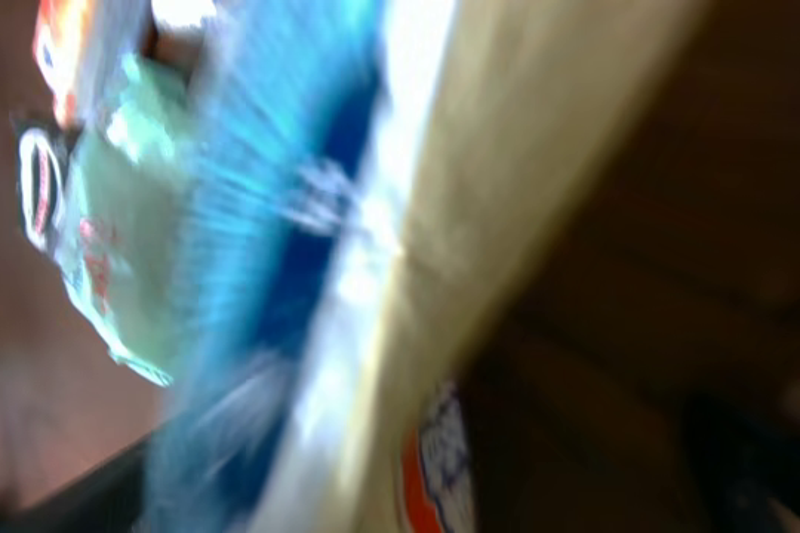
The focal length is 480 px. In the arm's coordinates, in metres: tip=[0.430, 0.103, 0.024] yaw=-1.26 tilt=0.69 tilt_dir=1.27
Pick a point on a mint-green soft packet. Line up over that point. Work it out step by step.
Mint-green soft packet: pixel (128, 184)
Where the gripper would land: (502, 397)
Gap right in the picture: about -0.123 m
Gap up in the picture: about 0.058 m
Picture right, in the arm's axes = (cos(yaw), sin(yaw)) = (cos(-1.26), sin(-1.26)) = (0.306, -0.952)
Picture up, in the arm's axes = (-sin(yaw), cos(yaw)) = (0.952, 0.306)
Move = gap right * picture right + gap up * picture up = -0.123 * (0.306, -0.952) + 0.058 * (0.952, 0.306) = (0.018, 0.135) m
New position = tip + move = (0.430, 0.103) + (0.018, 0.135) = (0.448, 0.238) m
Distance to move = sqrt(0.018^2 + 0.135^2) = 0.136 m
Already lined up (within 0.02 m)? 0.136 >= 0.02, so no
